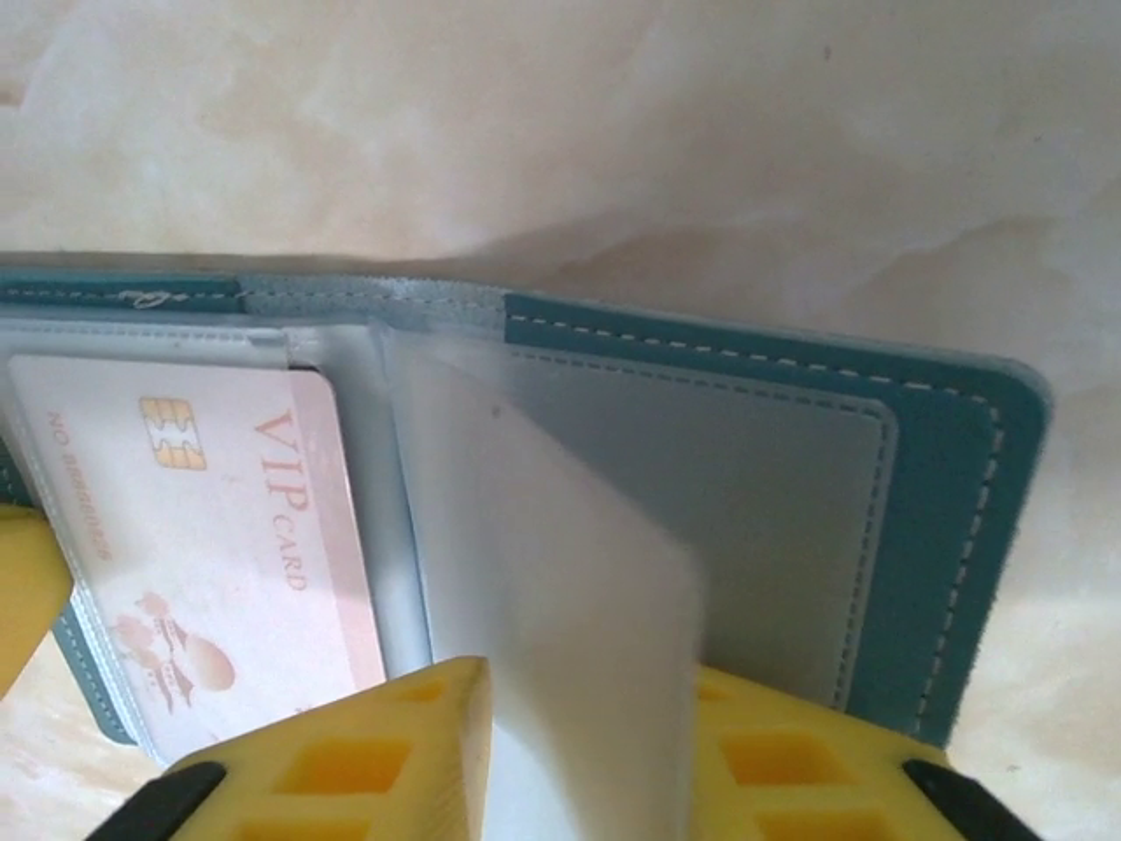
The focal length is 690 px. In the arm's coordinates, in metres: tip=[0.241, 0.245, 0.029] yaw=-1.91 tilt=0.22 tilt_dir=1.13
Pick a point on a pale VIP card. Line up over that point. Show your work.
Pale VIP card: at (228, 528)
Spot straight below the gripper: (574, 654)
Error right in the image ≈ -0.055 m
Error up in the image ≈ 0.012 m
Image right, in the arm's axes = (cos(yaw), sin(yaw)) = (cos(-1.91), sin(-1.91)) = (-0.333, -0.943)
Image up, in the arm's axes = (-sin(yaw), cos(yaw)) = (0.943, -0.333)
Move = error right × image right + error up × image up = -0.055 × (-0.333, -0.943) + 0.012 × (0.943, -0.333) = (0.030, 0.048) m
Target = tip + move = (0.241, 0.245) + (0.030, 0.048) = (0.271, 0.293) m
Length of the move = √(0.030² + 0.048²) = 0.057 m
Lined up already (within 0.02 m)? 0.057 ≥ 0.02, so no
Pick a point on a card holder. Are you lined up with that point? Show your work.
Card holder: at (946, 528)
Spot straight below the gripper: (574, 654)
Error right in the image ≈ 0.044 m
Error up in the image ≈ 0.026 m
Image right, in the arm's axes = (cos(yaw), sin(yaw)) = (cos(-1.91), sin(-1.91)) = (-0.333, -0.943)
Image up, in the arm's axes = (-sin(yaw), cos(yaw)) = (0.943, -0.333)
Move = error right × image right + error up × image up = 0.044 × (-0.333, -0.943) + 0.026 × (0.943, -0.333) = (0.010, -0.050) m
Target = tip + move = (0.241, 0.245) + (0.010, -0.050) = (0.251, 0.195) m
Length of the move = √(0.010² + (-0.050)²) = 0.051 m
Lined up (within 0.02 m)? 0.051 ≥ 0.02, so no
